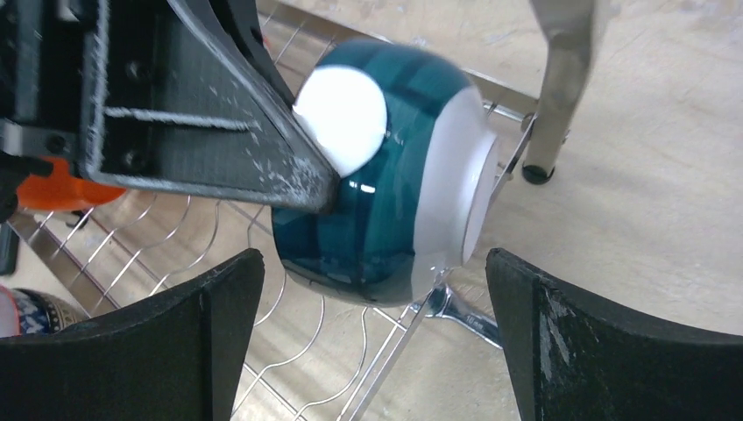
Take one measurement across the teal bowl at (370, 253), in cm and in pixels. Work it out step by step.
Real span ≈ 9.5 cm
Edge pixels: (360, 304), (416, 48)
Span in the image = √((416 − 360)² + (304 − 48)²) = 262 px
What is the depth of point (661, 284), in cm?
24.9
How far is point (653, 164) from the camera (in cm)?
27.1
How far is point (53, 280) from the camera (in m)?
0.39
